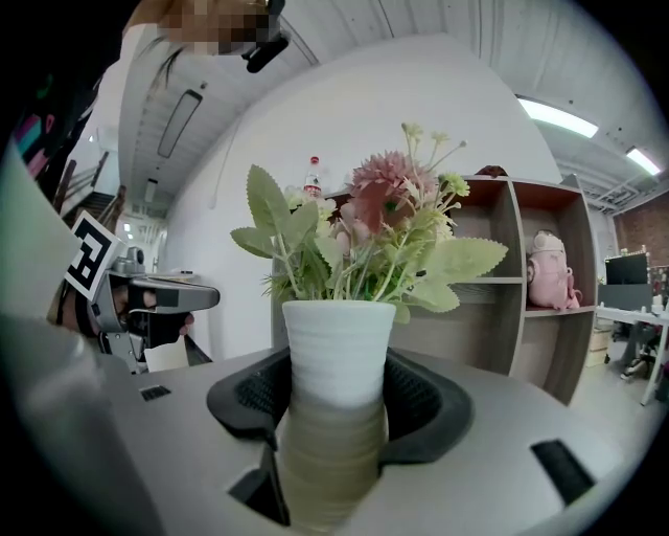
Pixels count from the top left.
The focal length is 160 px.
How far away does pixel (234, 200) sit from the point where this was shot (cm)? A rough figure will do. About 93 cm.
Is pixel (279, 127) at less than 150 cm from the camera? Yep.
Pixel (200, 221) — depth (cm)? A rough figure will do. About 123 cm.
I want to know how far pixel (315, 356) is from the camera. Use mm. About 75 mm.
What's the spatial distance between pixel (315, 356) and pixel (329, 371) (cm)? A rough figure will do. About 1 cm.
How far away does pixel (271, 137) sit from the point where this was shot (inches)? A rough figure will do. About 33 in.
